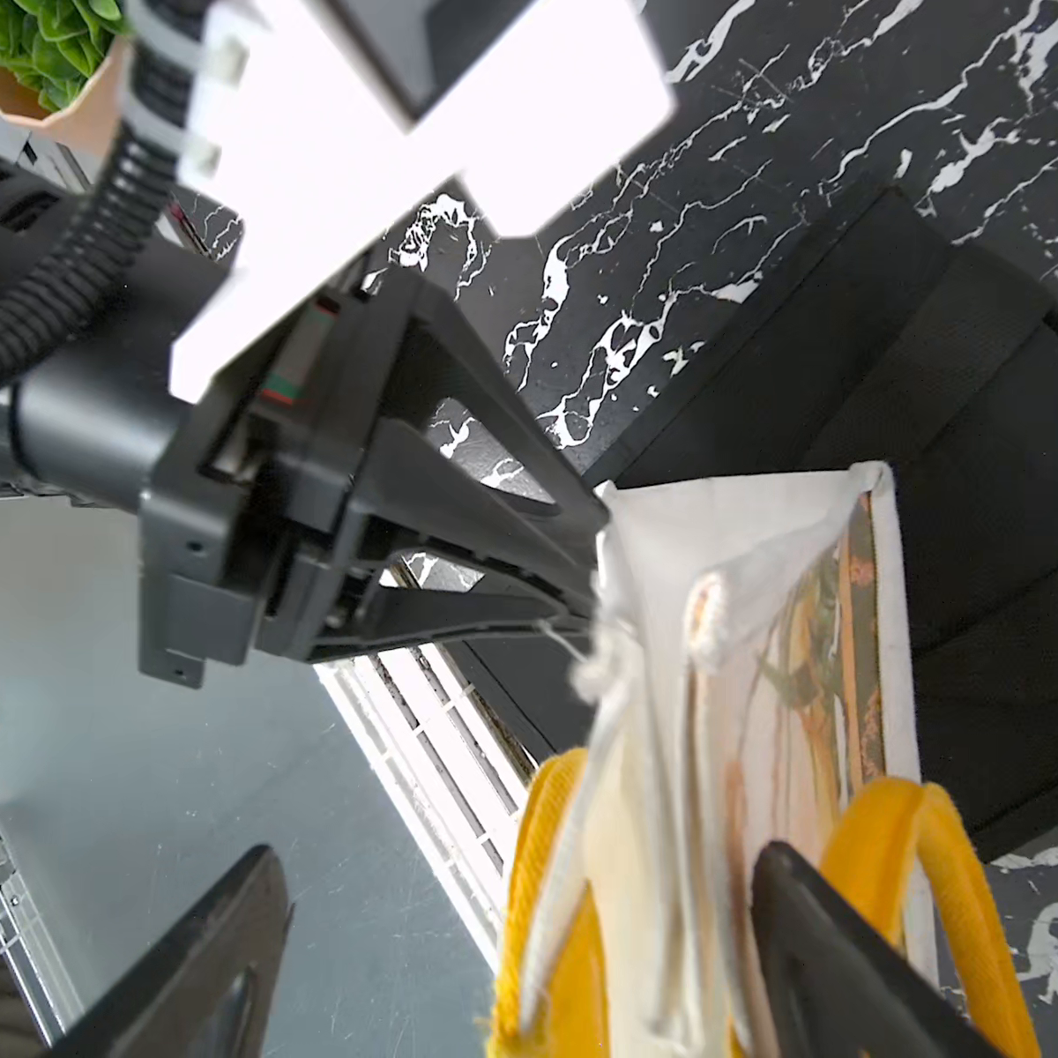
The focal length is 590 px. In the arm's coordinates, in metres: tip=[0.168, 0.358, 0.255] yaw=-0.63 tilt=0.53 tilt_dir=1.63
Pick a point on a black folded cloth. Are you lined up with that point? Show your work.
Black folded cloth: pixel (1029, 569)
Spot straight below the gripper: (680, 612)
Offset right in the picture ≈ 0.149 m
Offset up in the picture ≈ 0.030 m
Picture right, in the arm's axes = (cos(yaw), sin(yaw)) = (cos(-0.63), sin(-0.63)) = (0.808, -0.589)
Picture up, in the arm's axes = (-sin(yaw), cos(yaw)) = (0.589, 0.808)
Move = offset right · picture right + offset up · picture up = 0.149 · (0.808, -0.589) + 0.030 · (0.589, 0.808) = (0.138, -0.064) m
Goal = tip + move = (0.168, 0.358) + (0.138, -0.064) = (0.306, 0.294) m
Length of the move = √(0.138² + (-0.064)²) = 0.152 m
Lined up (within 0.02 m)? 0.152 ≥ 0.02, so no
